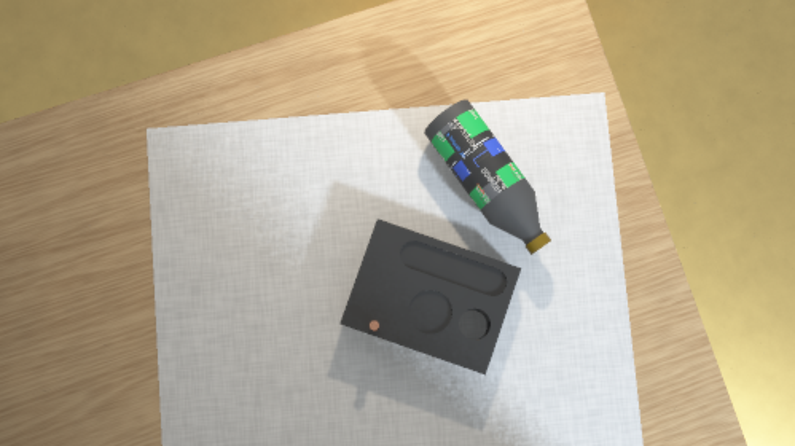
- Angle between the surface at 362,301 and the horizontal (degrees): 0
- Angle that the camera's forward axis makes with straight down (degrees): 10
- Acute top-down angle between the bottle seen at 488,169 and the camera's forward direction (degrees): 31
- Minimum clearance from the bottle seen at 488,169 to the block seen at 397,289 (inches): 0.8
